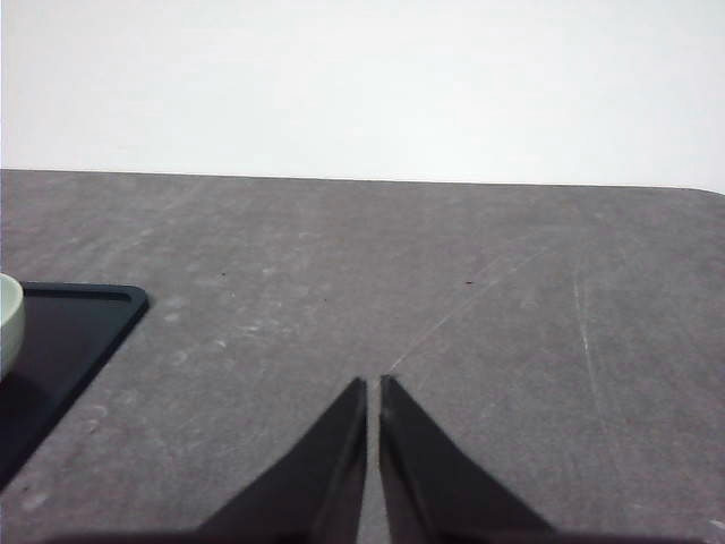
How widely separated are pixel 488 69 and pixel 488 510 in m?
0.660

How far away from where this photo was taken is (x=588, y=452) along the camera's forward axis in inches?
11.49

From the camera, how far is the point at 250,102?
2.240ft

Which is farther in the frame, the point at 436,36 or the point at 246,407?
the point at 436,36

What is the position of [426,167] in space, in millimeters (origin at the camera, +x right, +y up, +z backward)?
(75, 144, -713)

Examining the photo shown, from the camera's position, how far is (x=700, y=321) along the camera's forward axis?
41.5cm

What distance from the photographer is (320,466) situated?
0.083 metres

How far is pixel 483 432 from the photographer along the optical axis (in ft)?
0.998

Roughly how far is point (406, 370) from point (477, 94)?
445 mm

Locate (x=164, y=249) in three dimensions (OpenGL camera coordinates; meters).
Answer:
(-0.207, 0.021, -0.514)

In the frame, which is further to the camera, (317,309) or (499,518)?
(317,309)

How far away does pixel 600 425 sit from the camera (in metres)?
0.310

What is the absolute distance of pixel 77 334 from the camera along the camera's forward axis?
37.7cm

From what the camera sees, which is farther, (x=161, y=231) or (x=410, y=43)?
(x=410, y=43)

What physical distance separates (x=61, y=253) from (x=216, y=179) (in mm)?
252

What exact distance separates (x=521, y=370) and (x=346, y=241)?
0.804 ft

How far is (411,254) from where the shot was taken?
515mm
